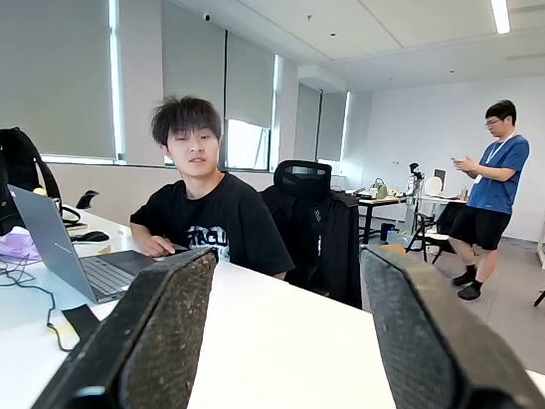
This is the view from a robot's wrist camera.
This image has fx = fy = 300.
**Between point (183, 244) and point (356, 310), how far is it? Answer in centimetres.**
It's about 56.3 centimetres.

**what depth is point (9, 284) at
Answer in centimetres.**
Maybe 61.3 centimetres.

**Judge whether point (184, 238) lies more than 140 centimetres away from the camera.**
No

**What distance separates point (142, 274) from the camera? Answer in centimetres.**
Close to 7.3 centimetres.

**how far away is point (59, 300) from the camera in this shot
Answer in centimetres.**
About 56.6 centimetres.

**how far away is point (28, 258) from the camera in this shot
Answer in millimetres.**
Around 745 millimetres.

